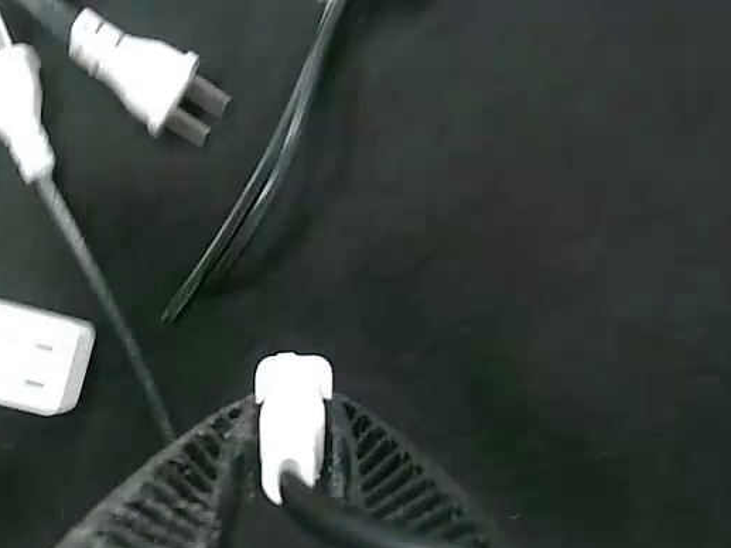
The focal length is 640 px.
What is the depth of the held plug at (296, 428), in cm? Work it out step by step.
True span ≈ 1.3 cm
Endpoints: (259, 428), (325, 428)
Span in pixels = 325 - 259 = 66 px
Depth = focal length * true span / span in pixels = 640 * 1.3 / 66 = 12.6 cm
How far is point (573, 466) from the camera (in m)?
0.220
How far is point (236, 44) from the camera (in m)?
0.217
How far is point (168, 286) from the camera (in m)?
0.217
